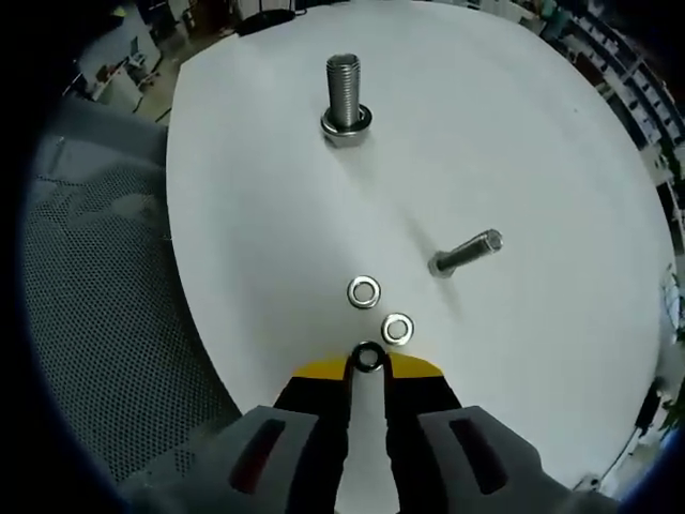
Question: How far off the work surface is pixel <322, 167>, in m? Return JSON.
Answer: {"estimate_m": 0.00}

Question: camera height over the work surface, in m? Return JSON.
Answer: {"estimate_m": 0.13}

